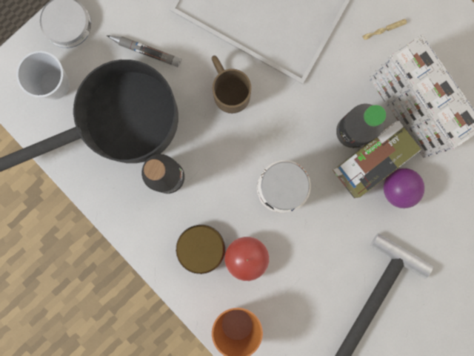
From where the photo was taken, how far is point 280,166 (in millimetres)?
1249

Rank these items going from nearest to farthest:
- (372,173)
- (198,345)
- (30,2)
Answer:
(372,173)
(30,2)
(198,345)

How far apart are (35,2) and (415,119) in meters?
0.889

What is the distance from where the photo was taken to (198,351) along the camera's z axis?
2208 mm

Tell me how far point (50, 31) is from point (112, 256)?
0.972m

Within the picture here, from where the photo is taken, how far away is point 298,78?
4.562 feet

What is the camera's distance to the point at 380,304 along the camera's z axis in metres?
1.362

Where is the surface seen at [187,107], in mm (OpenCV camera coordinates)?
(-88, -124, 1400)

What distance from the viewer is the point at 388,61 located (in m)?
1.230

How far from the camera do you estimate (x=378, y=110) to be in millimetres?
1167

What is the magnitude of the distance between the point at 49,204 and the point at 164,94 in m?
0.947

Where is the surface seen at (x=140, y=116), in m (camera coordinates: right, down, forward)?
(-0.170, -0.109, 1.395)

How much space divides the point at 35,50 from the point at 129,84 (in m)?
0.179

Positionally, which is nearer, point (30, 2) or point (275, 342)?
point (275, 342)

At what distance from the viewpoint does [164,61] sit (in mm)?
1392

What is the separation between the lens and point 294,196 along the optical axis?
4.091 feet

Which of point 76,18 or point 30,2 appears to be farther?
point 30,2
